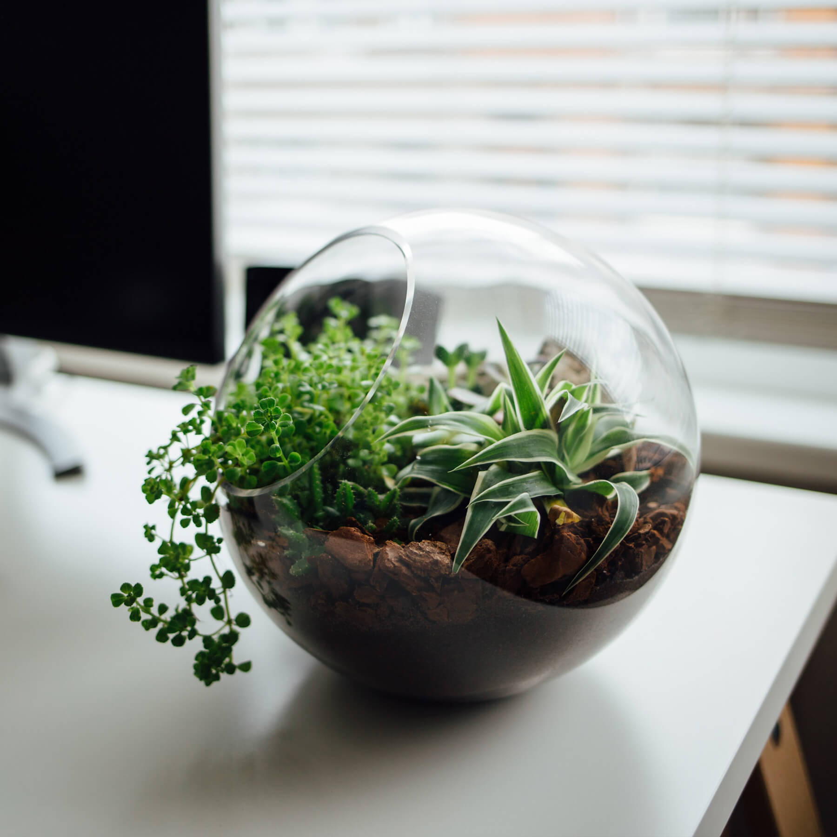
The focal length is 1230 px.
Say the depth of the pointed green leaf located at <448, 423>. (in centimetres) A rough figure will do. ~62 centimetres
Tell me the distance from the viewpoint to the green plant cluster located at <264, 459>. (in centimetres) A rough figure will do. ~64 centimetres
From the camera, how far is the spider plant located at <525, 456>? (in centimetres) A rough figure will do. ~60 centimetres
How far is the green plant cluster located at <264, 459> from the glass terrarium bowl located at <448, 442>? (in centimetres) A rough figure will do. ~10 centimetres
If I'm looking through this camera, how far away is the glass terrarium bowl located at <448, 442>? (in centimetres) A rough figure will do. ~62 centimetres
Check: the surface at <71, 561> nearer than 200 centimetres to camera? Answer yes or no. yes
